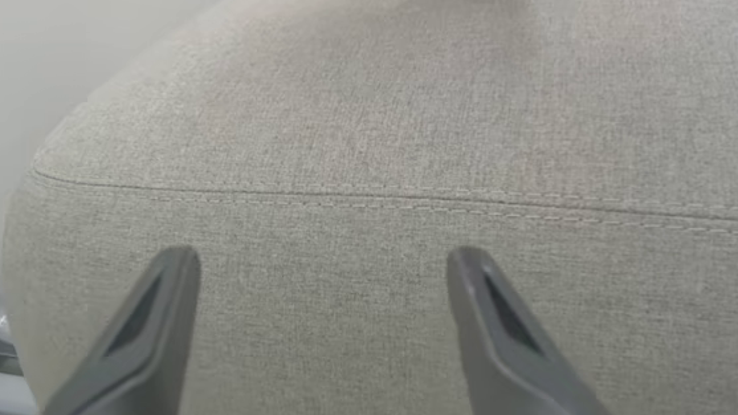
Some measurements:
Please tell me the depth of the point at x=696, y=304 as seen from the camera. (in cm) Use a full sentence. From the lens, the point at x=696, y=304 is about 22.7 centimeters away.
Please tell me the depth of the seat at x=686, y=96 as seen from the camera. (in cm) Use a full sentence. The range from the camera to the seat at x=686, y=96 is 26.0 centimeters.
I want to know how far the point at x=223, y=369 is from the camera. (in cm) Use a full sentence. The point at x=223, y=369 has a depth from the camera of 29.3 centimeters.
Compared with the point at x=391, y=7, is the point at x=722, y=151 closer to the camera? yes
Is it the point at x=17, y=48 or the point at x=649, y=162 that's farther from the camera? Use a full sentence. Comparing how far the point at x=17, y=48 and the point at x=649, y=162 are from the camera, the farther is the point at x=17, y=48.
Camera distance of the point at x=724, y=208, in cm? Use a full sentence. The range from the camera to the point at x=724, y=208 is 22.9 centimeters.
